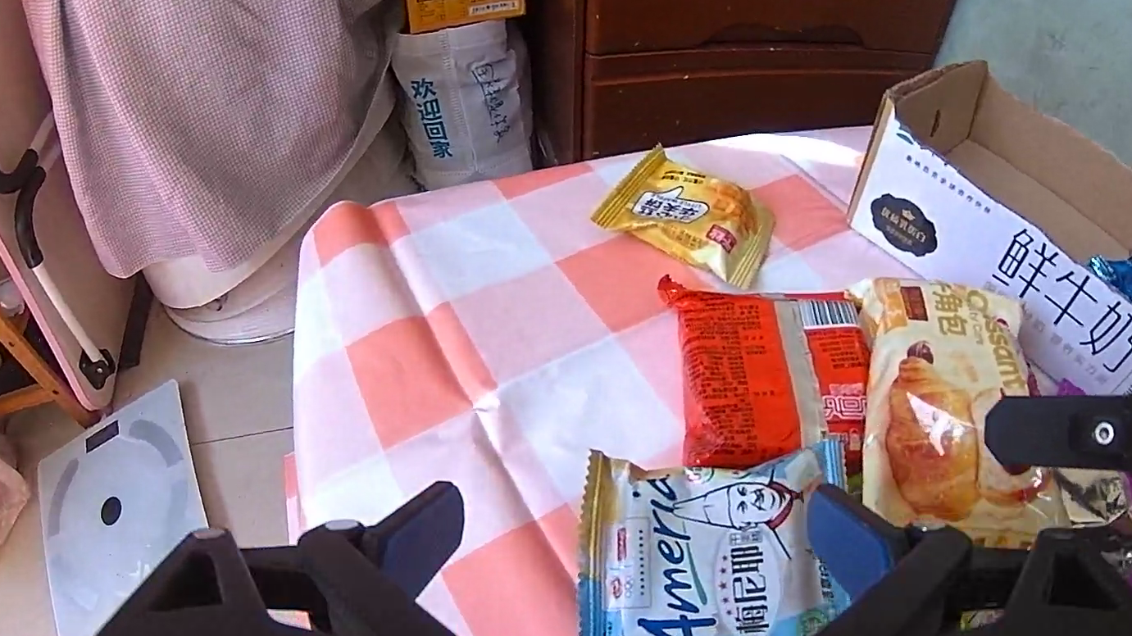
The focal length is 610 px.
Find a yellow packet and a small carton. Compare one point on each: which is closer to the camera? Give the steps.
Yellow packet: pixel (686, 212), depth ≈ 30.4 cm
Small carton: pixel (973, 187), depth ≈ 25.5 cm
Compare the depths: 25.5 < 30.4
Closer: small carton
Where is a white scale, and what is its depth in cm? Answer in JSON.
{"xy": [131, 531], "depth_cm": 45.8}
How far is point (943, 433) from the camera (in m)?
0.184
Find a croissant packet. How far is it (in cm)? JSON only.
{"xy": [946, 356], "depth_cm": 19.8}
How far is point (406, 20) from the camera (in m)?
0.555
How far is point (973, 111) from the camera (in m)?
0.397
